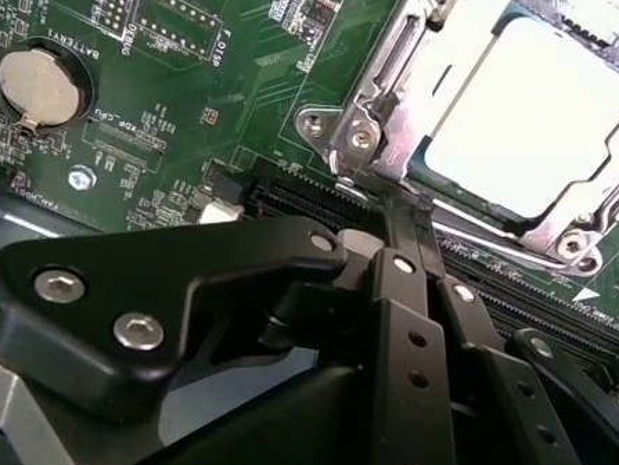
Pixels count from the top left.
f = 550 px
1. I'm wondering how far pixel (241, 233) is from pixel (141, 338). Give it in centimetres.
3.5 cm
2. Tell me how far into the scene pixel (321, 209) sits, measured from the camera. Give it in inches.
6.3 in
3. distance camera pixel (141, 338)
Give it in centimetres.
7.2 cm
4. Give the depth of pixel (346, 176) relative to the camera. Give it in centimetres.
15.2 cm
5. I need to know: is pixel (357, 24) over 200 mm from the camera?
no
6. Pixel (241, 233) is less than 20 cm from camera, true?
yes
